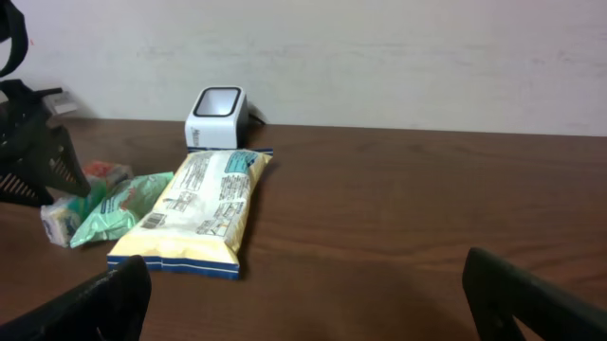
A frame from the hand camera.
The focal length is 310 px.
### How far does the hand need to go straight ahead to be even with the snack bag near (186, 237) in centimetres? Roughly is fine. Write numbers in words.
seventeen centimetres

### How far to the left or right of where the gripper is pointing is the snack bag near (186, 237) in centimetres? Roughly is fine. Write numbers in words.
left: eleven centimetres

